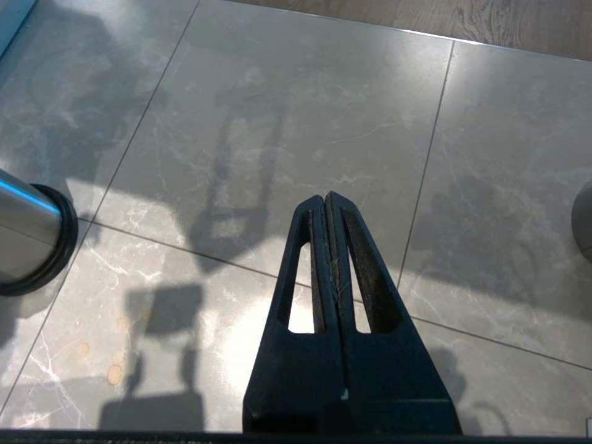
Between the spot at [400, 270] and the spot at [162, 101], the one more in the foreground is the spot at [400, 270].
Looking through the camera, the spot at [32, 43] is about 91 cm away.
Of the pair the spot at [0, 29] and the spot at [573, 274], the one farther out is the spot at [0, 29].
